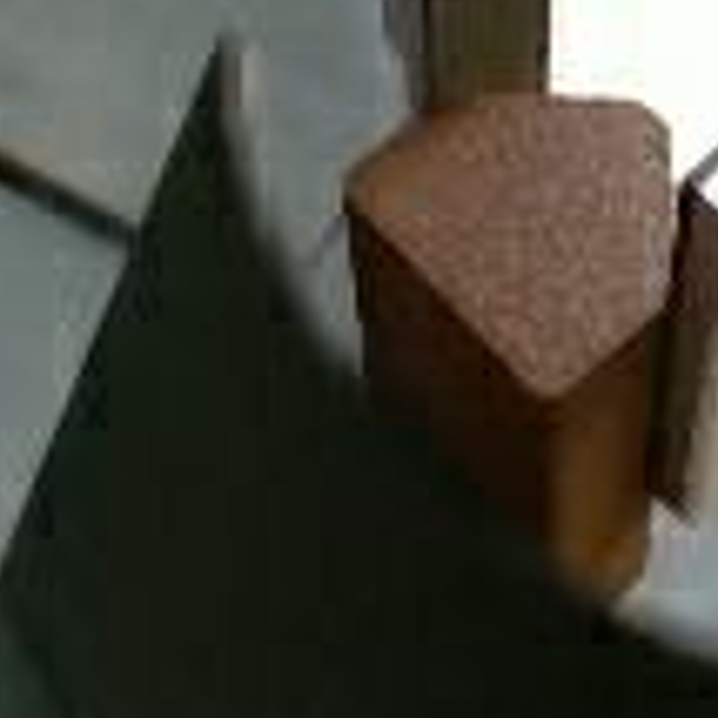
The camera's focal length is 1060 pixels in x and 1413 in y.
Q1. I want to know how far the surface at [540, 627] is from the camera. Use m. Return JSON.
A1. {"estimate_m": 0.112}

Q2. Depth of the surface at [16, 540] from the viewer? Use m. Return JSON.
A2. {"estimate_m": 0.175}

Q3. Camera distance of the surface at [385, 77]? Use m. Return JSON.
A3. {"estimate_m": 0.561}

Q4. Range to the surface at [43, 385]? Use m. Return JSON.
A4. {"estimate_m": 0.259}

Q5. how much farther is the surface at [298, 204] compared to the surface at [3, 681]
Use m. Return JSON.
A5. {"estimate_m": 0.336}

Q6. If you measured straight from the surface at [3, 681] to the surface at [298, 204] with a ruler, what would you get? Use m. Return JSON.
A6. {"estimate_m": 0.348}

